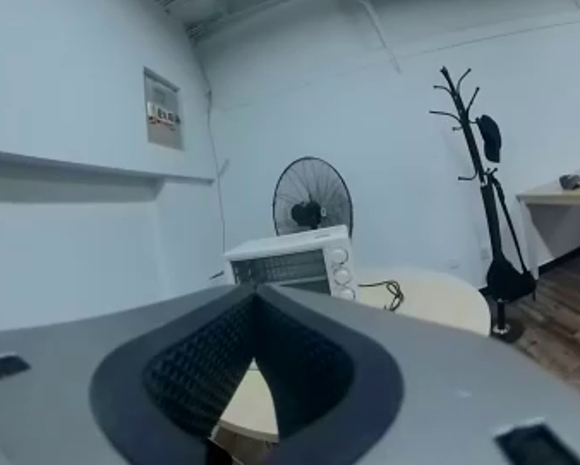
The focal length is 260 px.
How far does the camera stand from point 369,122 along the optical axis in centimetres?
202.1

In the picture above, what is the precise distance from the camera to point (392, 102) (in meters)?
1.957

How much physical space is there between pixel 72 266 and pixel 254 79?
82.97 inches

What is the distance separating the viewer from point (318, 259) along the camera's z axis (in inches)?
43.86

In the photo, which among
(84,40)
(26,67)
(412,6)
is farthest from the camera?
(412,6)

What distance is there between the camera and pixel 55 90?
29.21 inches

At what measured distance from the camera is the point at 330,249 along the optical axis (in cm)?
83.0

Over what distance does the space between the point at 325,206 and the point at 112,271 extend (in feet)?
4.585

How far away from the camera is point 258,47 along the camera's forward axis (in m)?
2.050

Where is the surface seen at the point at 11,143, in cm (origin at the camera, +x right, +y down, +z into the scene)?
(-100.7, -24.7, 58.4)

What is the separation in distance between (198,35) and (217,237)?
210.5cm

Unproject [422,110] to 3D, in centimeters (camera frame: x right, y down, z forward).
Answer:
(115.5, -95.2, 192.5)

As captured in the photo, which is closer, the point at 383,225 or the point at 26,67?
the point at 26,67

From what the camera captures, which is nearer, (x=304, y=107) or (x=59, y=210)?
(x=59, y=210)

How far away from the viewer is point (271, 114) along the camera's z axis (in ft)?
7.074

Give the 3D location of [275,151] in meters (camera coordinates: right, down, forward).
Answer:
(-0.121, -0.704, 2.202)

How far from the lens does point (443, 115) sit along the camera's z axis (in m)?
1.901

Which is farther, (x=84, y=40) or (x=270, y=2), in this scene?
(x=270, y=2)

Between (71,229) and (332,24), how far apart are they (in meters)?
2.595

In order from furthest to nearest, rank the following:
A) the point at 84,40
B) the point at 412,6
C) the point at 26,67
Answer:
the point at 412,6, the point at 84,40, the point at 26,67

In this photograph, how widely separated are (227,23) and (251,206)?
1943 millimetres

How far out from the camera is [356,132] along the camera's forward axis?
205.8 centimetres

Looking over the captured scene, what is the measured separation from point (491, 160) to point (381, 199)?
0.876 m
